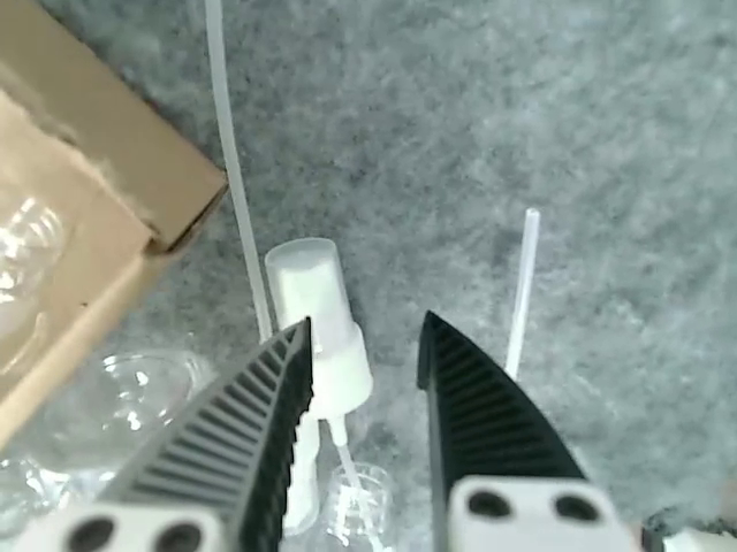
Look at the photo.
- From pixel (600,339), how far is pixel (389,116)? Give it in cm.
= 8.1
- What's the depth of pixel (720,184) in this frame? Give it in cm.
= 12.0
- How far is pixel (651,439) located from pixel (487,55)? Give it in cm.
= 11.8
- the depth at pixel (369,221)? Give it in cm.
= 12.5
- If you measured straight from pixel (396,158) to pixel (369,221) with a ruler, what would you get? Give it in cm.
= 1.6
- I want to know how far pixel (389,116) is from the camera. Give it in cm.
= 11.5
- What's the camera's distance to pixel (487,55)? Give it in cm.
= 11.0
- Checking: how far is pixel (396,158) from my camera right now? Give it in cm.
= 11.9
